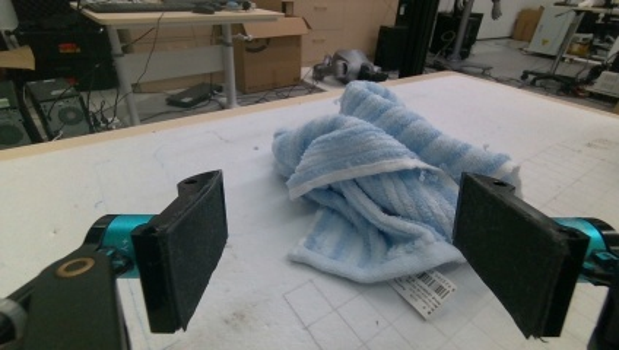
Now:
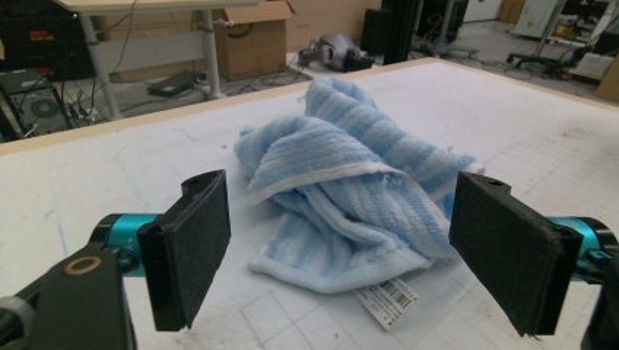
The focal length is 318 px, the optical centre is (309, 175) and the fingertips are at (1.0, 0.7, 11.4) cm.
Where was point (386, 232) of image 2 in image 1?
[423, 225]
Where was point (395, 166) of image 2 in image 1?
[431, 163]
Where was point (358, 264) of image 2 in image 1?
[396, 256]
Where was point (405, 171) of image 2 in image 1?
[440, 168]
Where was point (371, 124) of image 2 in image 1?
[407, 124]
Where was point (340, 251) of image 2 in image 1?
[377, 244]
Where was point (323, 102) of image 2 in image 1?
[360, 104]
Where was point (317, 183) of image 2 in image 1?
[355, 178]
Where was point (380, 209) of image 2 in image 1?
[417, 203]
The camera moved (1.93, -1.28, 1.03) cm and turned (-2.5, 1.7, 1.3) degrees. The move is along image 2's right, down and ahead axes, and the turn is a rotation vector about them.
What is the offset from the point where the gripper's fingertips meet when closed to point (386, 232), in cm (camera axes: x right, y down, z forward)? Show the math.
In image 1: (423, 225)
Lens distortion: small
Corrected for the turn = (423, 225) rotated by (2.5, -1.7, -1.3) degrees = (413, 208)
Disparity in x = 413 − 386 = 27 px
Pixels from centre = 413 − 309 = 104 px
Depth = (focal length × move right − pixels from centre × move ahead) / disparity = (318 × 1.93 − 104 × 1.03) / 27 = (613.74 − 107.12) / 27 = 506.62 / 27 = 18.8 cm
Right of the camera = (x − centre x) × depth / focal length = (386 − 309) × 18.8 / 318 = 4.6 cm
Down from the camera = (y − centre y) × depth / focal length = (232 − 175) × 18.8 / 318 = 3.4 cm
From the fingertips = (right, down, depth) − fingertips = (4.6, 3.4, 18.8) − (1.0, 0.7, 11.4) = (3.6, 2.7, 7.4) cm
Between the fingers? no
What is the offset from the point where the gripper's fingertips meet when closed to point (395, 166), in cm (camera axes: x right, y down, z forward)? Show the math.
In image 1: (431, 163)
Lens distortion: small
Corrected for the turn = (431, 163) rotated by (2.5, -1.7, -1.3) degrees = (420, 147)
Disparity in x = 420 − 395 = 25 px
Pixels from centre = 420 − 309 = 111 px
Depth = (focal length × move right − pixels from centre × move ahead) / disparity = (318 × 1.93 − 111 × 1.03) / 25 = (613.74 − 114.33) / 25 = 499.41 / 25 = 20.0 cm
Right of the camera = (x − centre x) × depth / focal length = (395 − 309) × 20.0 / 318 = 5.4 cm
Down from the camera = (y − centre y) × depth / focal length = (166 − 175) × 20.0 / 318 = -0.6 cm
From the fingertips = (right, down, depth) − fingertips = (5.4, -0.6, 20.0) − (1.0, 0.7, 11.4) = (4.4, -1.3, 8.6) cm
Between the fingers? no
